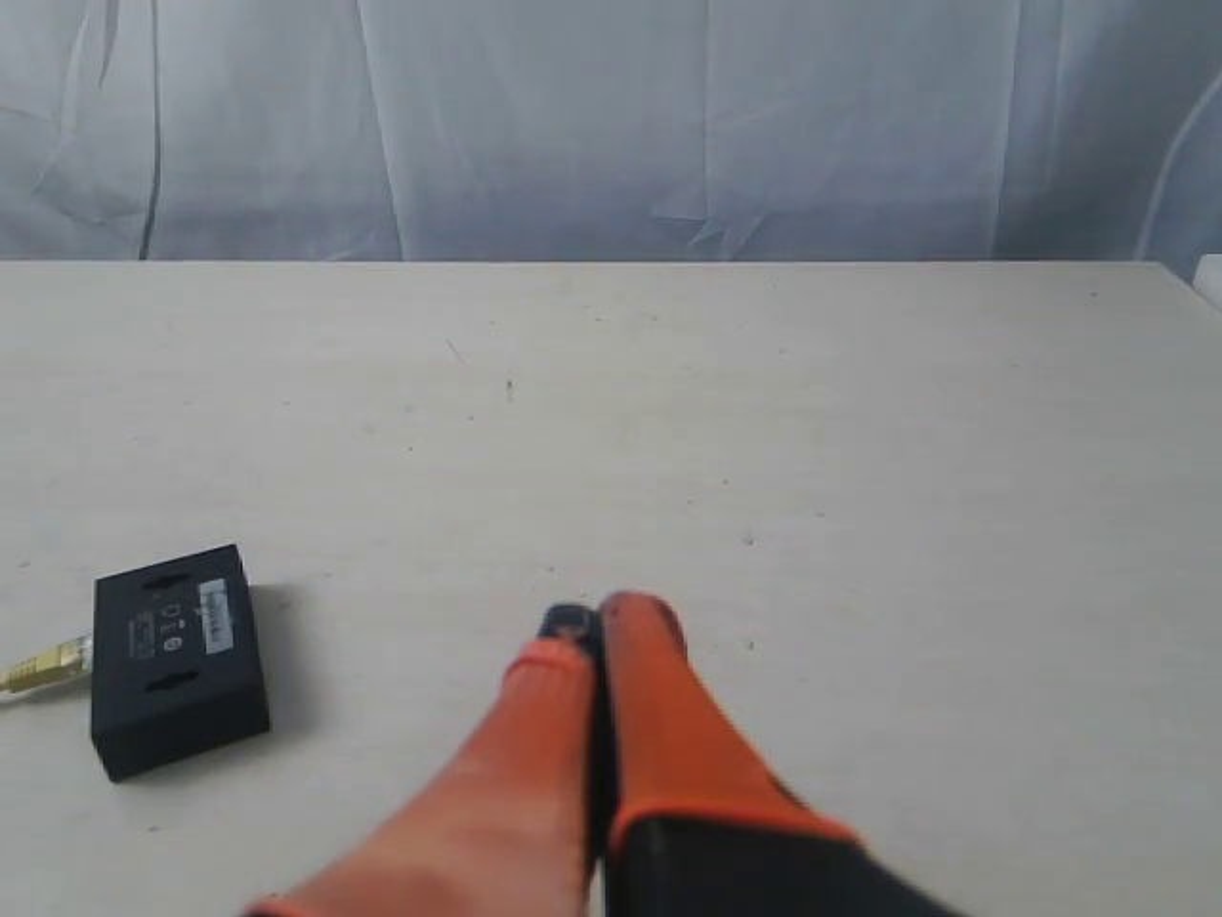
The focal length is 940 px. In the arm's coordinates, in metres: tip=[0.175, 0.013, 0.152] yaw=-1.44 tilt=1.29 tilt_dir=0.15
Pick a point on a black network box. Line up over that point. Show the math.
Black network box: at (182, 656)
Where the gripper would land: below the image
Error right in the image: about -0.151 m
Error up in the image: about 0.136 m
Image right, in the arm's axes = (cos(yaw), sin(yaw)) = (cos(-1.44), sin(-1.44)) = (0.130, -0.991)
Image up, in the arm's axes = (-sin(yaw), cos(yaw)) = (0.991, 0.130)
Move = error right * image right + error up * image up = -0.151 * (0.130, -0.991) + 0.136 * (0.991, 0.130) = (0.115, 0.167) m
New position = tip + move = (0.175, 0.013) + (0.115, 0.167) = (0.290, 0.180) m
Distance to move = sqrt(0.115^2 + 0.167^2) = 0.203 m
Already lined up (within 0.02 m)? 0.203 >= 0.02, so no
